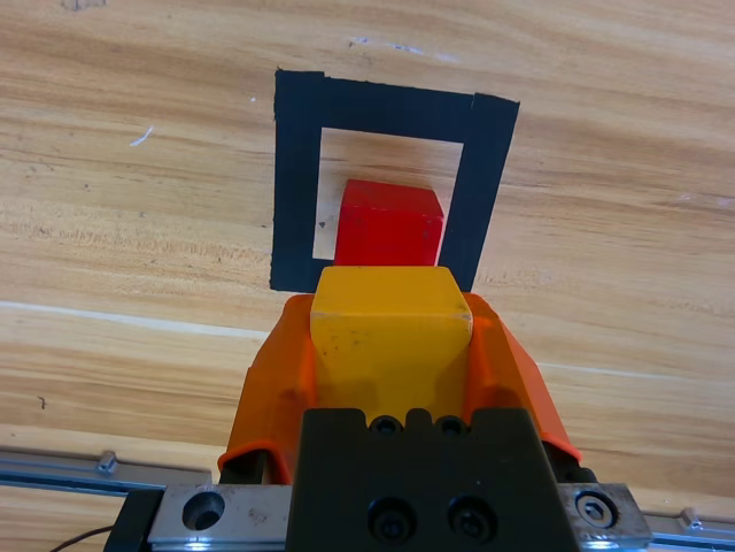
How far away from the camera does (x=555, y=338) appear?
24.2 centimetres

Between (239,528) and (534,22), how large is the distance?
0.195 meters

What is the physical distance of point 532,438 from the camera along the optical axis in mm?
77

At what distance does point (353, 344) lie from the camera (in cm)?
12.0

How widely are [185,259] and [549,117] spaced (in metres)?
0.182

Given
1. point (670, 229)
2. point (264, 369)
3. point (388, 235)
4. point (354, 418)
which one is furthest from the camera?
point (670, 229)

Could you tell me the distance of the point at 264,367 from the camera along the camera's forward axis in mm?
110

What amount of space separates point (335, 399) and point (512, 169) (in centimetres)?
13.4

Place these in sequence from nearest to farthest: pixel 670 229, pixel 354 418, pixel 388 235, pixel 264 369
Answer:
1. pixel 354 418
2. pixel 264 369
3. pixel 388 235
4. pixel 670 229

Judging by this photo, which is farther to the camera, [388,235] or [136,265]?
[136,265]

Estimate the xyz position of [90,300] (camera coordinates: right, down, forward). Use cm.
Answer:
(-14.7, 0.8, 23.7)

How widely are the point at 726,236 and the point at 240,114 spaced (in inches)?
9.18

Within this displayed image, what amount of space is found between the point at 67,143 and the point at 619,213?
25.5cm

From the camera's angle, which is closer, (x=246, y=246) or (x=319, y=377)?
(x=319, y=377)

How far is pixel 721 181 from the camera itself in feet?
0.661

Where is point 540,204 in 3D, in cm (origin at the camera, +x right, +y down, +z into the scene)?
(8.0, -3.8, 20.8)

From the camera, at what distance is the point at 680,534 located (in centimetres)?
30.0

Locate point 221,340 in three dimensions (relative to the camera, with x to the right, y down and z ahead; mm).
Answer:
(-80, 30, 247)

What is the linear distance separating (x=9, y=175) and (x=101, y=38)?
0.266ft

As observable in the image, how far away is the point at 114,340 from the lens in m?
0.249

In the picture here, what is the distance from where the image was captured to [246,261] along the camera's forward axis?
0.225m

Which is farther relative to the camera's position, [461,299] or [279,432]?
[461,299]

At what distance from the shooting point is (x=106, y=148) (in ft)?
0.658
